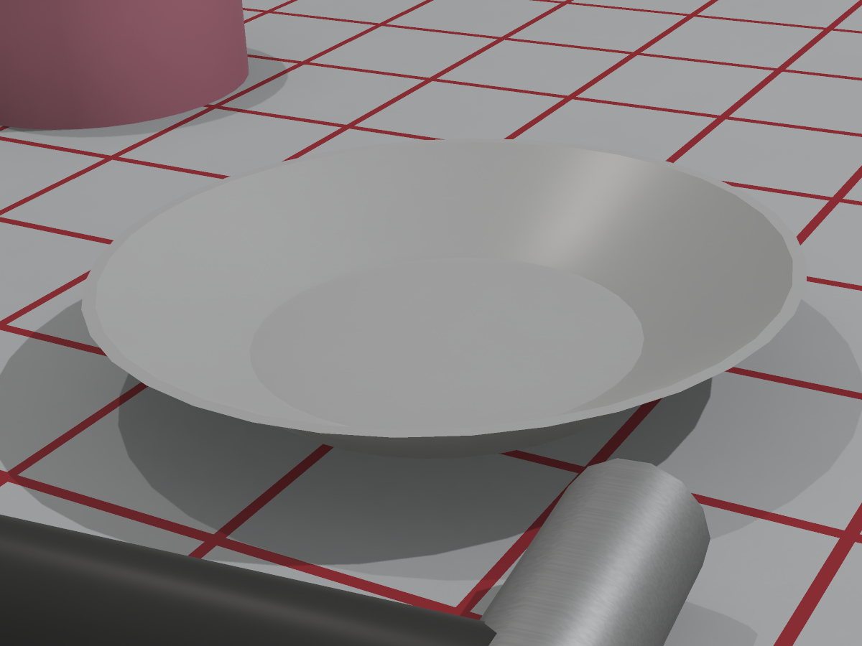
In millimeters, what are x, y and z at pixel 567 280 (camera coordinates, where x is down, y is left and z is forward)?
(-11, -34, 405)

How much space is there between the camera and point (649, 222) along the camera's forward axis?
1.339 ft

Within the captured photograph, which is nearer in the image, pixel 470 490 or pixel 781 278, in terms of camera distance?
pixel 470 490

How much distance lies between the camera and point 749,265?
37.3 centimetres

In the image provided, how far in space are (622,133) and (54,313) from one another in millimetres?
192

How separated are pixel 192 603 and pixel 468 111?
1.012 feet

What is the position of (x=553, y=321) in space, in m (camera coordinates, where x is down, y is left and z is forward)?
(0.000, -0.029, 0.384)

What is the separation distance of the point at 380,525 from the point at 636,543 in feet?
0.23

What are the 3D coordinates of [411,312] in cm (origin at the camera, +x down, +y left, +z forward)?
(-0.2, 0.5, 39.2)

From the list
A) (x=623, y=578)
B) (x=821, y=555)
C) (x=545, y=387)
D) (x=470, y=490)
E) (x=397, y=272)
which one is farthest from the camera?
(x=397, y=272)

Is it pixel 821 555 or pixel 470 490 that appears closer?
pixel 821 555

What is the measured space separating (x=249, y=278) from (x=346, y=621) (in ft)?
0.55

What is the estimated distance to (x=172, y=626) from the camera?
0.830 feet

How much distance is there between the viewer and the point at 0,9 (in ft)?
1.73

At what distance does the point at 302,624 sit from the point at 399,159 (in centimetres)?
21.1

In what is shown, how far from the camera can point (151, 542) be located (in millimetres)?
315

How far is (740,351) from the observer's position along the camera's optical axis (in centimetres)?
32.3

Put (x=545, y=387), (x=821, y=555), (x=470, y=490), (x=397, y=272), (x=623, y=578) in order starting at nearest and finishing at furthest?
(x=623, y=578) < (x=821, y=555) < (x=470, y=490) < (x=545, y=387) < (x=397, y=272)

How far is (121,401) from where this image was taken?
36.7 cm

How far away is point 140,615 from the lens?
0.838 feet

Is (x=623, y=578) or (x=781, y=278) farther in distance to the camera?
(x=781, y=278)

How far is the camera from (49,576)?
0.865 feet
